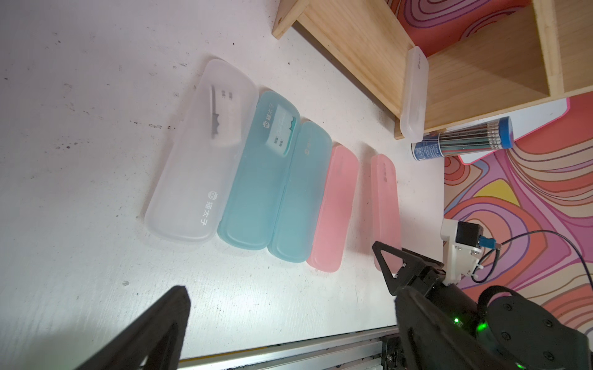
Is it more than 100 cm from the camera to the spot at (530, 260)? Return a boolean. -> False
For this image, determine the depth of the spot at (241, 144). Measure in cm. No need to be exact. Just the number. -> 28
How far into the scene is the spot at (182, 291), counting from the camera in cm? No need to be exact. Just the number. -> 9
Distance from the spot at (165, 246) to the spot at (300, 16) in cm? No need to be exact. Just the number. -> 34
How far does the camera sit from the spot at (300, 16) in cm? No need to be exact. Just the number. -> 30
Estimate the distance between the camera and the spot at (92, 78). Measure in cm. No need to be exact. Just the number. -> 20
